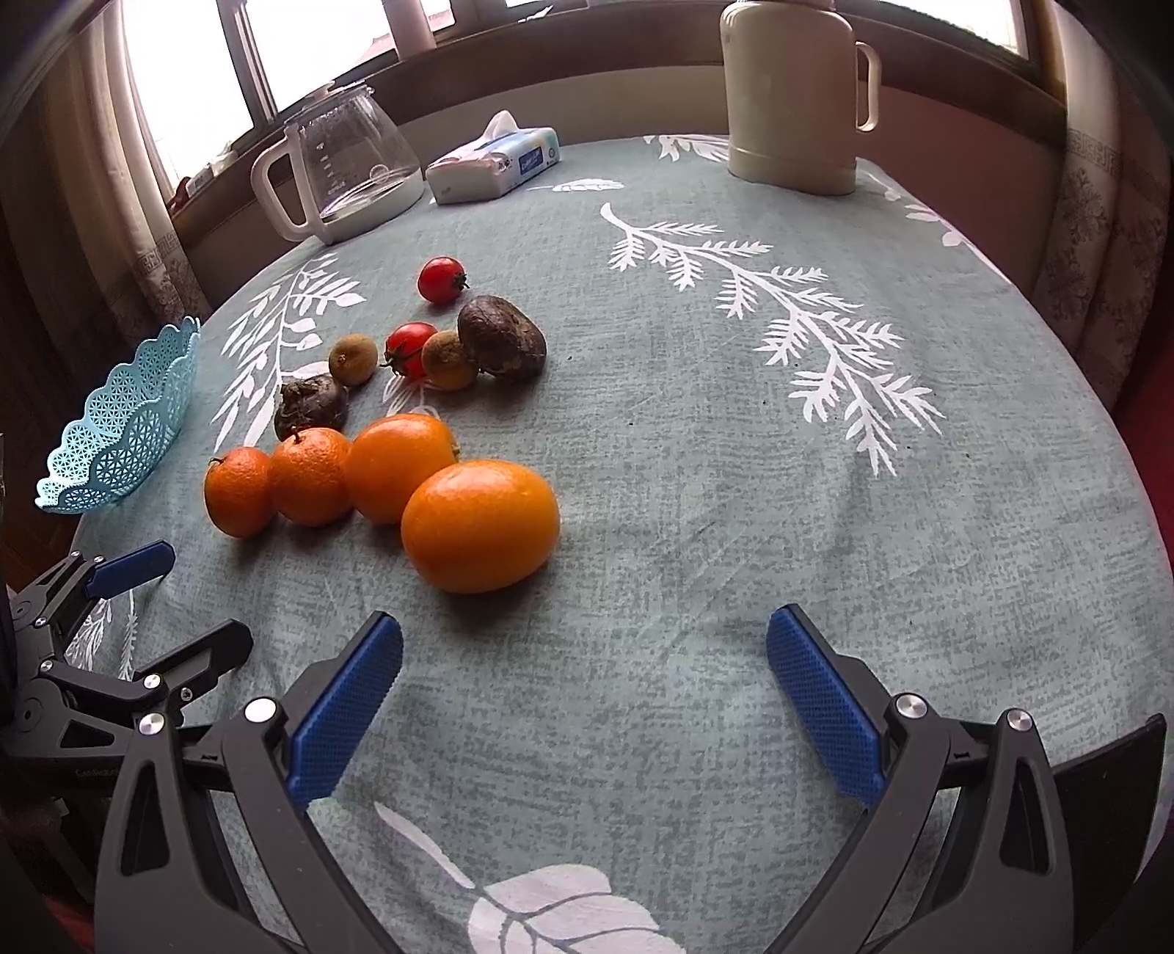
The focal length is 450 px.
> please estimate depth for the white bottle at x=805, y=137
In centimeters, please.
25.4
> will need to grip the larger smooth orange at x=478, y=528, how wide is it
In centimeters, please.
4.4
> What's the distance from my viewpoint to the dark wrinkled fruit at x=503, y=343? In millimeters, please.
165
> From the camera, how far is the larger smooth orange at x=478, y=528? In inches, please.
4.4
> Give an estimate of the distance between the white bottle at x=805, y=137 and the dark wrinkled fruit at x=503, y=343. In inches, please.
12.8
